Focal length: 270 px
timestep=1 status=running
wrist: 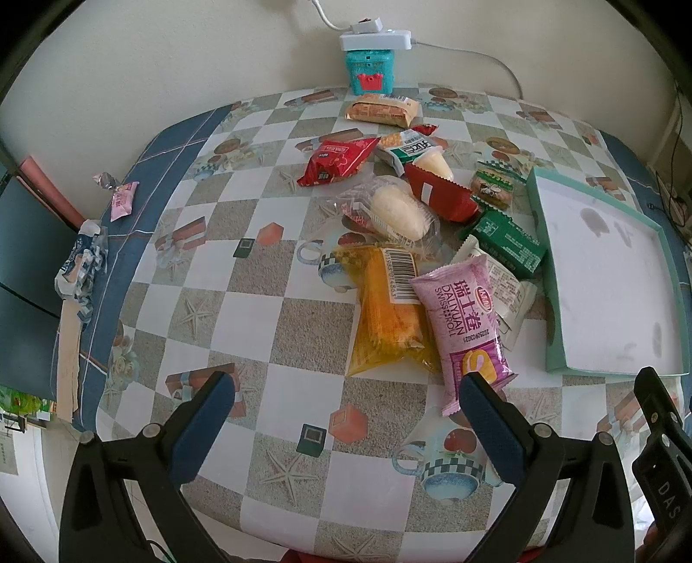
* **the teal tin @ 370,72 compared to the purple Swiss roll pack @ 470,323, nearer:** purple Swiss roll pack
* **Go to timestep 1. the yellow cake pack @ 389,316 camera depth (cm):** 17
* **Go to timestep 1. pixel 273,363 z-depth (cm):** 22
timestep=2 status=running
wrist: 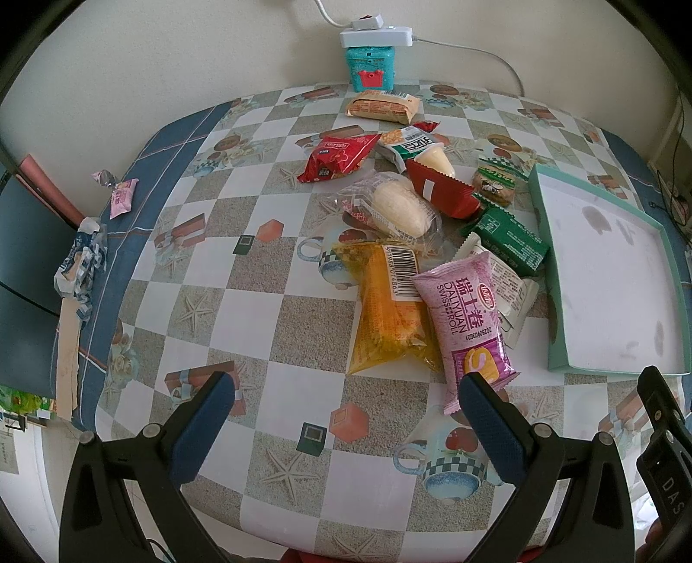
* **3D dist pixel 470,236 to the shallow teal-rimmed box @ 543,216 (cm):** 10
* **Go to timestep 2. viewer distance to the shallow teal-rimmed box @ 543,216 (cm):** 21
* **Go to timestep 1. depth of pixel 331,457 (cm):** 18
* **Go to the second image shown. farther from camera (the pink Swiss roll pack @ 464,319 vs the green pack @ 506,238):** green pack
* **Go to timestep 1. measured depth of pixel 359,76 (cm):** 33
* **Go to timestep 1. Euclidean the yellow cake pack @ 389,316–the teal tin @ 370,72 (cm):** 41
